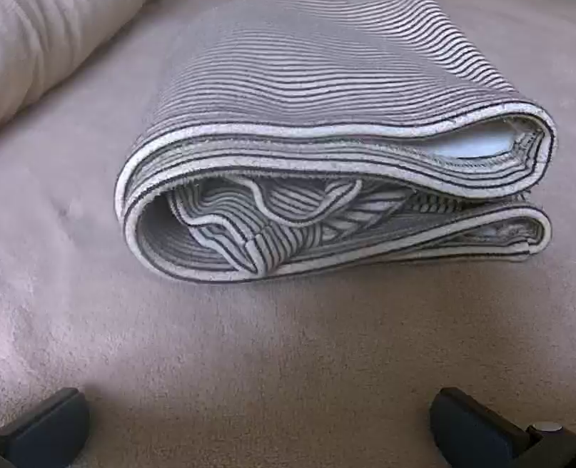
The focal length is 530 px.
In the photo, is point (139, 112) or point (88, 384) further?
point (139, 112)

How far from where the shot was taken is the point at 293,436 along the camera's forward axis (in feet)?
0.420

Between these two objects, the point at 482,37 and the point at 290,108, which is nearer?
the point at 290,108

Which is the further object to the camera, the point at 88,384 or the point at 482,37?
the point at 482,37

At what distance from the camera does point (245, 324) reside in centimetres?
16.1

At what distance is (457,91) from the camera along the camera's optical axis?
0.546 feet

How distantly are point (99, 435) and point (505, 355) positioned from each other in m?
0.119

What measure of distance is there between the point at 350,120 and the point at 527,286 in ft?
0.284

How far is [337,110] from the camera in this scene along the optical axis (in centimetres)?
15.7

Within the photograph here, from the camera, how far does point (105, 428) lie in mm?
128

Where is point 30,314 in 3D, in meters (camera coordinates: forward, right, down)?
(0.160, -0.085, 0.026)

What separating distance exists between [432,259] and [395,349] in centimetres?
4.6

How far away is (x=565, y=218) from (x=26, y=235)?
22.6 centimetres

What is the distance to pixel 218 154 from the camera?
14.3 cm

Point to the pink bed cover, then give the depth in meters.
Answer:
(327, 353), 0.151 meters

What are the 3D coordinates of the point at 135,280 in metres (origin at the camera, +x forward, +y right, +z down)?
(0.176, -0.052, 0.015)

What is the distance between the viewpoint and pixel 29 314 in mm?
160

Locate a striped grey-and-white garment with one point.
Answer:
(327, 138)

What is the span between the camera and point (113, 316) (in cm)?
16.2
